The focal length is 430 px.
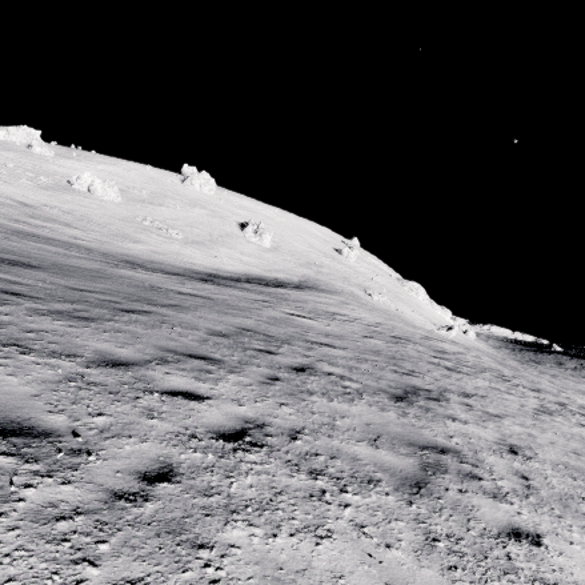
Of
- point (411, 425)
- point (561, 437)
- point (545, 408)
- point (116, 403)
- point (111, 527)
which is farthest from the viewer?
point (545, 408)

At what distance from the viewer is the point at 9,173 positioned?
5177cm

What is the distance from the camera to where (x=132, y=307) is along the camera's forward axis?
33.3 feet

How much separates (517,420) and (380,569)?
9362 mm

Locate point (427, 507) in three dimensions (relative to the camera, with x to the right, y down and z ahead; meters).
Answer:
(1.41, 2.29, 4.50)

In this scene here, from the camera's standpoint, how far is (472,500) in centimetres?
507

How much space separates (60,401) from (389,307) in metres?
62.0

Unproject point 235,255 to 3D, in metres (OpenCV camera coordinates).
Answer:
(-7.80, -4.80, 56.93)

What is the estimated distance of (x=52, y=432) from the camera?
11.5ft

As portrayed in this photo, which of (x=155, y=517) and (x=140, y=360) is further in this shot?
(x=140, y=360)

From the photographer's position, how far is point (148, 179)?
252 feet

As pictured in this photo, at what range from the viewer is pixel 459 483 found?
5.47 metres

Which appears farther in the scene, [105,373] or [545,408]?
[545,408]

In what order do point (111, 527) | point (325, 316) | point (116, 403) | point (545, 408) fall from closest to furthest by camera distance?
1. point (111, 527)
2. point (116, 403)
3. point (545, 408)
4. point (325, 316)

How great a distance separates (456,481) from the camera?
5479 millimetres

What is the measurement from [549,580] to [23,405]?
5133 millimetres

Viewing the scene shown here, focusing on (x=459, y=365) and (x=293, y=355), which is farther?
(x=459, y=365)

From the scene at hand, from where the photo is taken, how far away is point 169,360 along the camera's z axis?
6598 mm

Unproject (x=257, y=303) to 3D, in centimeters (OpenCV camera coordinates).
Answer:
(-161, 54, 1919)

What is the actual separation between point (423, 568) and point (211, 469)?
1939mm

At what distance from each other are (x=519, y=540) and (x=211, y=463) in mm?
3316

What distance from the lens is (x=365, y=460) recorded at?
5.20 metres

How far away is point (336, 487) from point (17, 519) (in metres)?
2.89
